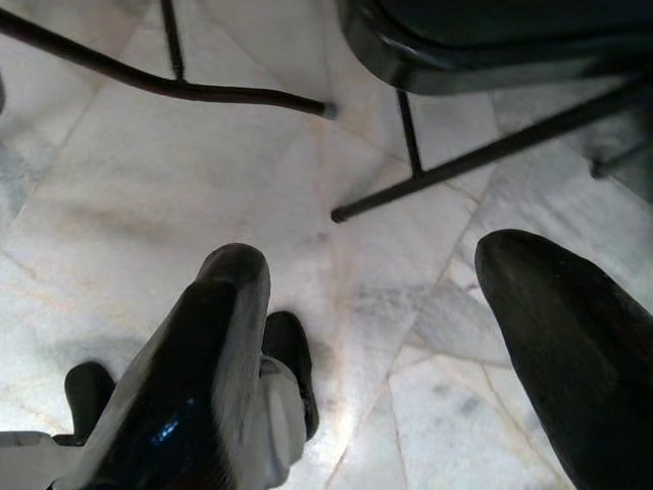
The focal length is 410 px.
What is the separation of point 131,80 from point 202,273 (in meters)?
0.48

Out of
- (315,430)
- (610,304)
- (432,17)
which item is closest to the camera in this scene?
(610,304)

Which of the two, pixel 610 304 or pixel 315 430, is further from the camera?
pixel 315 430

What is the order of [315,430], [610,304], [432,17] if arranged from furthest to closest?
[315,430] > [432,17] > [610,304]

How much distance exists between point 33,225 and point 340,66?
1.855ft

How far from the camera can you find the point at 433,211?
2.135ft

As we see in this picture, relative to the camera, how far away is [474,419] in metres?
0.62

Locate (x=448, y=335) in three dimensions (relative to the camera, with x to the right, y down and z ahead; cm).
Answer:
(18.5, 14.9, 63.2)

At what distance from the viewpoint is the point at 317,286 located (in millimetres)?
644

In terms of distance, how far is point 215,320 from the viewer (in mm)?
66

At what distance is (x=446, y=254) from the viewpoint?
644 millimetres

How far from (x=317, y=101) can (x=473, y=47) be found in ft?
1.26

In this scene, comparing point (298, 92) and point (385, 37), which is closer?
point (385, 37)

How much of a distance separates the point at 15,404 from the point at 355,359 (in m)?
0.53

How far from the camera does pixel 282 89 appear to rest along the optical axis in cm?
66.8

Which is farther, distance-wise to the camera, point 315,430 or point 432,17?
point 315,430

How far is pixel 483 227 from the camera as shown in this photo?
2.128 ft

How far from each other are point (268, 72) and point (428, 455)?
0.65 m

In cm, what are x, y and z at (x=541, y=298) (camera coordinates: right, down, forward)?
(3.9, 1.1, 7.6)

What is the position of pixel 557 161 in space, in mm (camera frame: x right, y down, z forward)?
(371, -123, 663)

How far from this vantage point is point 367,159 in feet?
2.19

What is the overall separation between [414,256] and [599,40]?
40.5cm

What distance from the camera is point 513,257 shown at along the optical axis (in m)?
0.09
